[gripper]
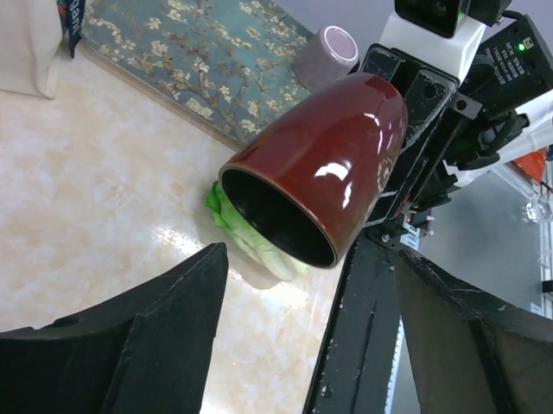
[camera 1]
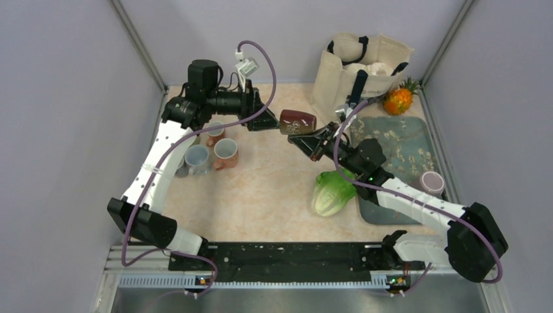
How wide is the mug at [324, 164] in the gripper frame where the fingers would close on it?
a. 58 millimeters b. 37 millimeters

a. 58 millimeters

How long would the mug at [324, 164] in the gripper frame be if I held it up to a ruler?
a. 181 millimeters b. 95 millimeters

b. 95 millimeters

